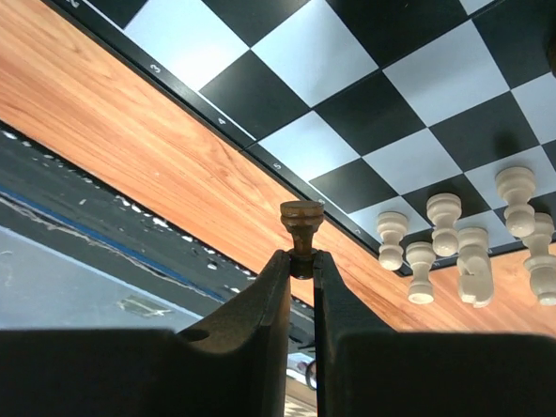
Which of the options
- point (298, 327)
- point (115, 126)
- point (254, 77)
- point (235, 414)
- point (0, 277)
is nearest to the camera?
point (235, 414)

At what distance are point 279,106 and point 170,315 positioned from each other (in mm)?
332

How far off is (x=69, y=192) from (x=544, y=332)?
0.383 m

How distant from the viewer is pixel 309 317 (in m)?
0.083

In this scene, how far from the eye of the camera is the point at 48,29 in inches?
6.76

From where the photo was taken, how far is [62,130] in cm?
22.4

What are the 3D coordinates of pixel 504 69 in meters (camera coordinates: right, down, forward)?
(0.075, -0.046, 0.125)

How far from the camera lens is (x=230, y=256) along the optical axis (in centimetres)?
31.0

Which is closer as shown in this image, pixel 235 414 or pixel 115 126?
pixel 235 414

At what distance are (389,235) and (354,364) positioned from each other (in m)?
0.173

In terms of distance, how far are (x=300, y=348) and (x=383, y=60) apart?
117mm

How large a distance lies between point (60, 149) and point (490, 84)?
221 mm

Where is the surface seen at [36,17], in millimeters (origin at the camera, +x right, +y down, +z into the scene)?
(-95, -76, 169)

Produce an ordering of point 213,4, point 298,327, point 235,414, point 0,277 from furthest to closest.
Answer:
point 0,277, point 213,4, point 298,327, point 235,414

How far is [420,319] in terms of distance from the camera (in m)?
0.346

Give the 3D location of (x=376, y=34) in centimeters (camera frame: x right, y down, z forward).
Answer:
(3.1, -5.6, 12.5)

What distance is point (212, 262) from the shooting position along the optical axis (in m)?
0.325

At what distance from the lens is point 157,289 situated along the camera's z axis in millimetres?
381

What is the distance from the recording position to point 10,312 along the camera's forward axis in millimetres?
524

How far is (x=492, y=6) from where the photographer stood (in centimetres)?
11.0

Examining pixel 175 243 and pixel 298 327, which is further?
pixel 175 243

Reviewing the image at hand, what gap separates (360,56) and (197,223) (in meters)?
0.175

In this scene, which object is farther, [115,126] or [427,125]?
[115,126]
